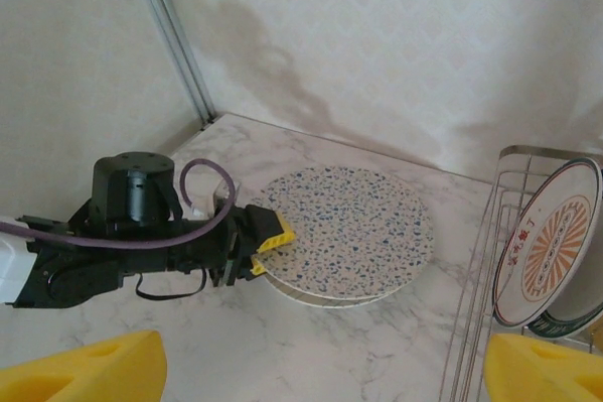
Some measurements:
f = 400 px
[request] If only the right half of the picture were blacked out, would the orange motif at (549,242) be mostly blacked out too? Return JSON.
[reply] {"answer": "yes"}
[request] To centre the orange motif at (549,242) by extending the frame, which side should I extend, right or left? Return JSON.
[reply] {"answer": "right"}
